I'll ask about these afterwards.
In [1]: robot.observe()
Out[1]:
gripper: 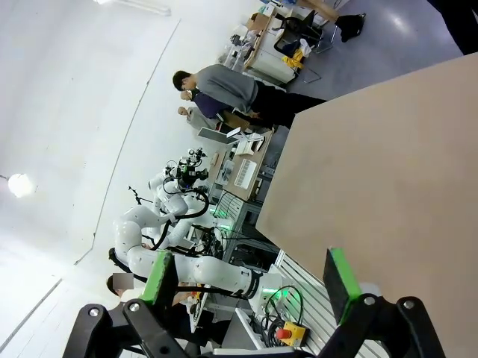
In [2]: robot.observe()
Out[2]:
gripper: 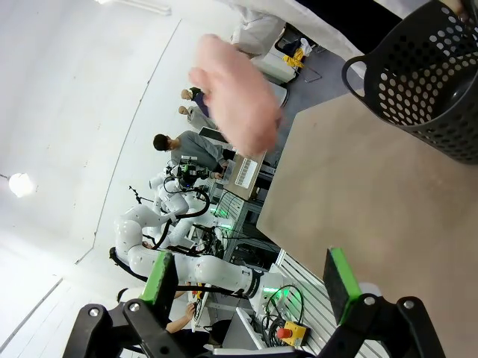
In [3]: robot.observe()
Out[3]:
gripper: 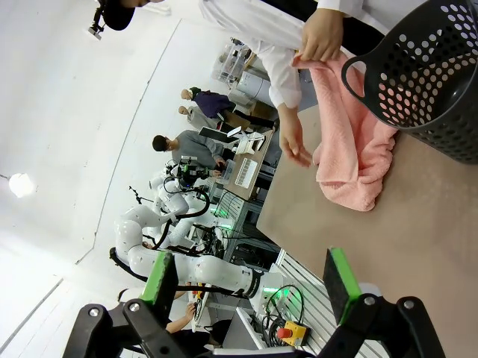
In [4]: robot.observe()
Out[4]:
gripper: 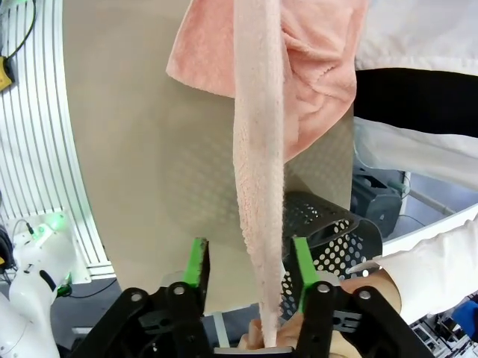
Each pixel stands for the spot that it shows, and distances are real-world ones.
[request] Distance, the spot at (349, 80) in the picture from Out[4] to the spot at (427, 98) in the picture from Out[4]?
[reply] 0.17 m
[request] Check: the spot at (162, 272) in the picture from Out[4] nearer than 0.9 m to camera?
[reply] yes
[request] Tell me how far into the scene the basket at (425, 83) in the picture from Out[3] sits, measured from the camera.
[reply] It's 0.41 m away.
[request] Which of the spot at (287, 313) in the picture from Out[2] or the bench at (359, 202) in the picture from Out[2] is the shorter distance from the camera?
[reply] Looks like the bench at (359, 202) in the picture from Out[2].
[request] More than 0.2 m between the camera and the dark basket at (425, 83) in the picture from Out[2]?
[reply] yes
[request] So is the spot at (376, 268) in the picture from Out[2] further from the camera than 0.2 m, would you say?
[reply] yes
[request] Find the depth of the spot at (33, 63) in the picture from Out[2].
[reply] Maybe 3.14 m.
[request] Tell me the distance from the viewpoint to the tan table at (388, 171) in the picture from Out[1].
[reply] Maybe 0.57 m.
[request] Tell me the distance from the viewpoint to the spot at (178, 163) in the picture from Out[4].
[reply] Close to 0.52 m.
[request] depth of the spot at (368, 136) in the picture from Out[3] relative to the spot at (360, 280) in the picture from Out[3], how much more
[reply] The gap is 0.11 m.
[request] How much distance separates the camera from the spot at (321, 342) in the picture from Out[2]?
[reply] Its depth is about 0.74 m.
